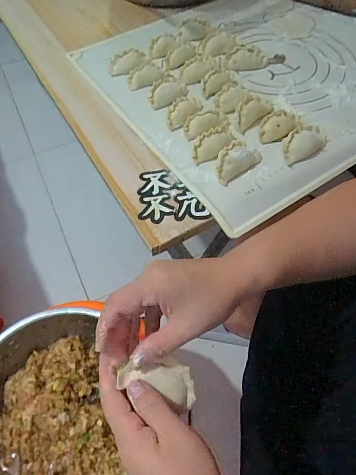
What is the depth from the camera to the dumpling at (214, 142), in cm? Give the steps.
Edges: (192, 158), (234, 136)
True span parallel to the image plane ≈ 5.3 cm
Span in pixels = sqrt((234 - 192)^2 + (158 - 136)^2) = 47 px
Focal length ≈ 340 px
Depth = focal length * true span / span in pixels = 340 * 5.3 / 47 = 38.3 cm
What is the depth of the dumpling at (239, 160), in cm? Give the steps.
Edges: (218, 180), (259, 152)
True span parallel to the image plane ≈ 5.3 cm
Span in pixels = sqrt((259 - 218)^2 + (180 - 152)^2) = 50 px
Depth = focal length * true span / span in pixels = 340 * 5.3 / 50 = 36.0 cm
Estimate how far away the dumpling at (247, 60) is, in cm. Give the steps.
Edges: (227, 60), (267, 58)
True span parallel to the image plane ≈ 5.6 cm
Span in pixels = sqrt((267 - 227)^2 + (60 - 58)^2) = 40 px
Depth = focal length * true span / span in pixels = 340 * 5.6 / 40 = 47.6 cm
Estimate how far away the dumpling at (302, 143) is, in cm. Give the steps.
Edges: (285, 162), (322, 132)
True span parallel to the image plane ≈ 5.4 cm
Span in pixels = sqrt((322 - 285)^2 + (162 - 132)^2) = 48 px
Depth = focal length * true span / span in pixels = 340 * 5.4 / 48 = 38.3 cm
